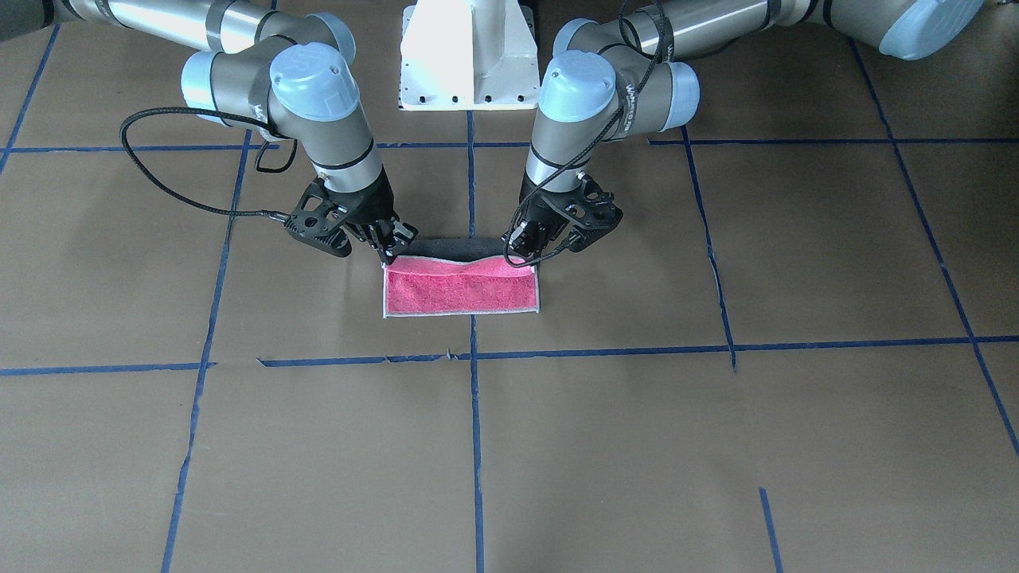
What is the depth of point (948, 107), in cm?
108.9
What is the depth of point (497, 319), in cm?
85.8
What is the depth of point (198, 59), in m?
0.581
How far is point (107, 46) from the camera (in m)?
1.059
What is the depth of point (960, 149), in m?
1.050
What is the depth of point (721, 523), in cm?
74.8
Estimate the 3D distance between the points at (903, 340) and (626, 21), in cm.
66.1
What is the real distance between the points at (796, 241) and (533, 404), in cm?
53.7
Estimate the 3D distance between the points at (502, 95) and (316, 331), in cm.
54.3
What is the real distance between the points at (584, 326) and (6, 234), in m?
0.935
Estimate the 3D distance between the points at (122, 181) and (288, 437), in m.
0.549
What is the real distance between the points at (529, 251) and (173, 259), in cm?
57.3
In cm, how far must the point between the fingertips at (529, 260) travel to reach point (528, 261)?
2.0
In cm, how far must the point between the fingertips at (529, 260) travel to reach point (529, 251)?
6.3
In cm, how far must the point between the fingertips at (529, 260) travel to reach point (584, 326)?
13.5
